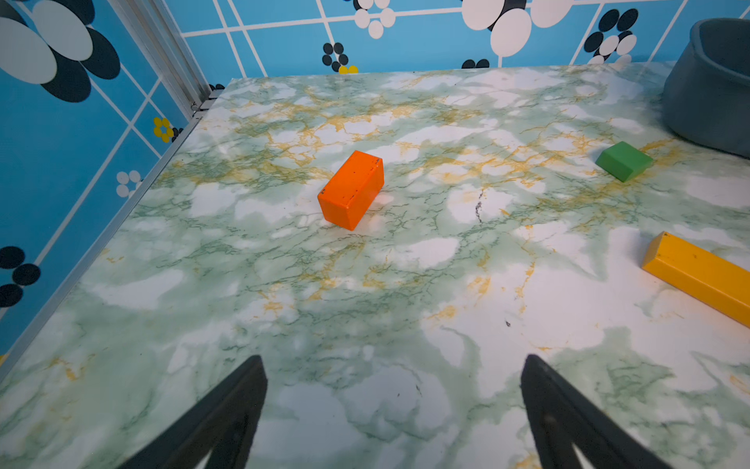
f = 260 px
* **Tool tip up/down in camera frame to the small green cube:** up
